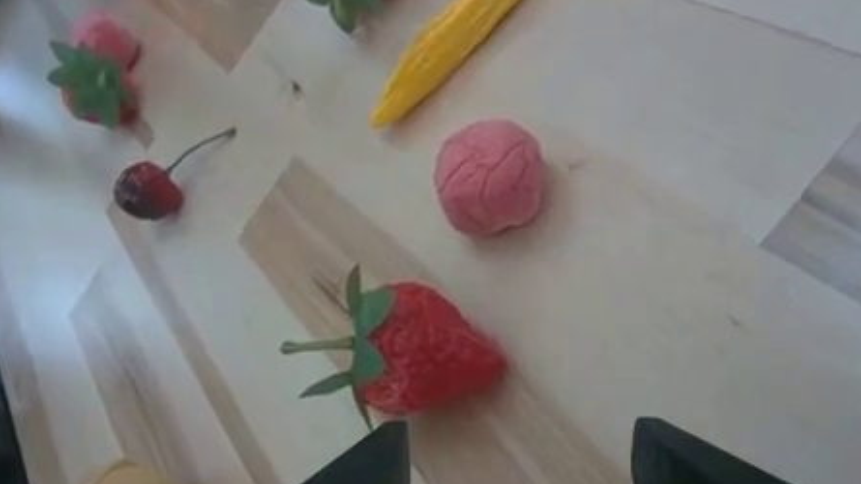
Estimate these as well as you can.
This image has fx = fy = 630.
1. Which way should I push the cherry near (151, 186) to get it closer to the strawberry near (420, 351): left or right, from the camera's view?
Right.
2. Suppose the picture is mirrored left-to-right. Is the strawberry near (420, 351) then to the left or right of the cherry near (151, 186)?
Left.
